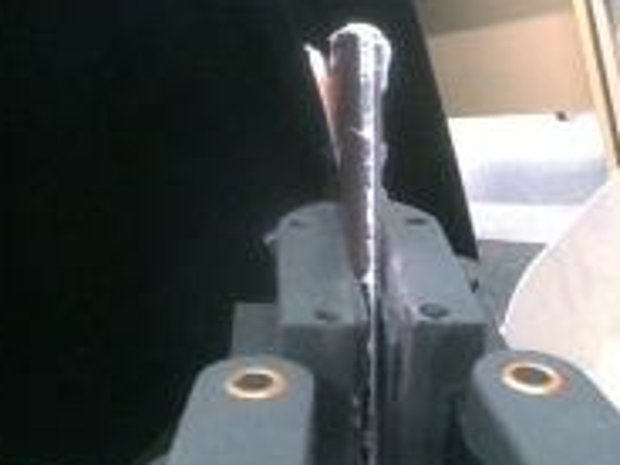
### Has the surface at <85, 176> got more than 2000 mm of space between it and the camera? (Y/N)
N

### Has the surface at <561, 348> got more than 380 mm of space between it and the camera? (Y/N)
N

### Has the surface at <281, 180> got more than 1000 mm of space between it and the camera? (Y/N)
Y

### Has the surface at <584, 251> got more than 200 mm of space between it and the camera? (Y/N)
Y

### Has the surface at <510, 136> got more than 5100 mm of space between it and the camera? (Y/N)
N

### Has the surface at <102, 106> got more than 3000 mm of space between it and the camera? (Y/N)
N

